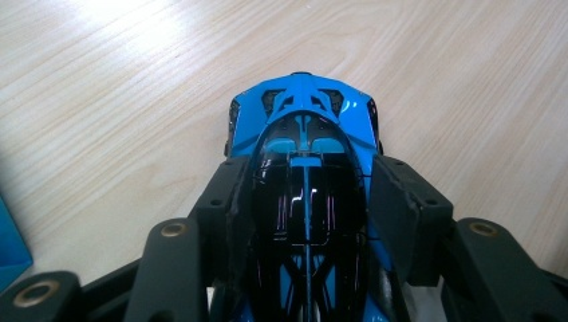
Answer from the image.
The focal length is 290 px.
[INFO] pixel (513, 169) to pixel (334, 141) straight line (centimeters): 9.4
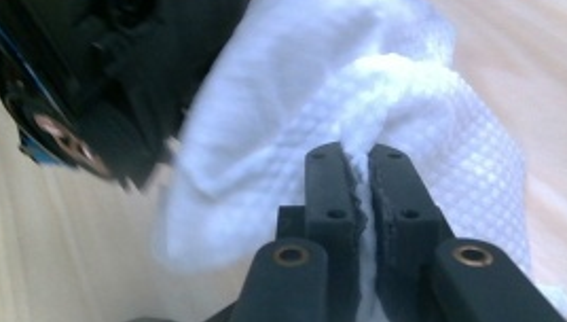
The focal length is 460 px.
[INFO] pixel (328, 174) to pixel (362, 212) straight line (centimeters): 1.0
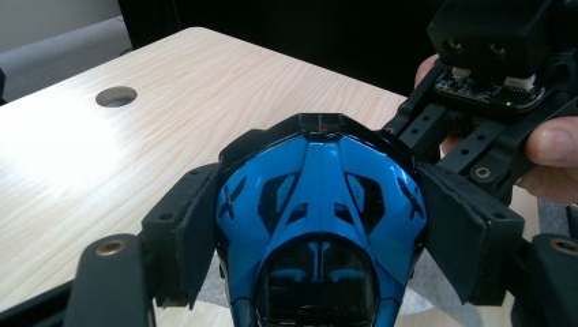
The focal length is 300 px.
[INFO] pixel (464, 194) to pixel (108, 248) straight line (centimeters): 8.4
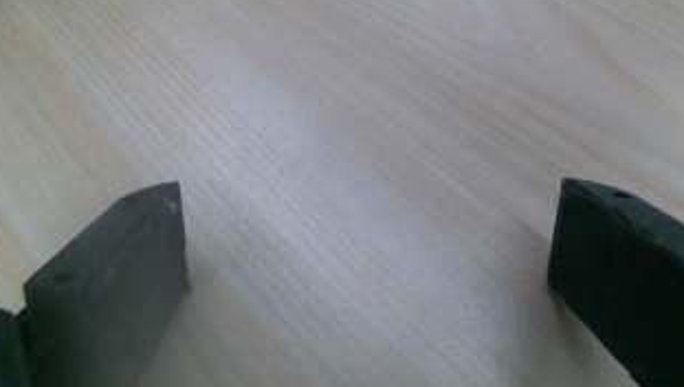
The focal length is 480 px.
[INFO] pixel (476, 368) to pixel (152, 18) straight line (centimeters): 12.8
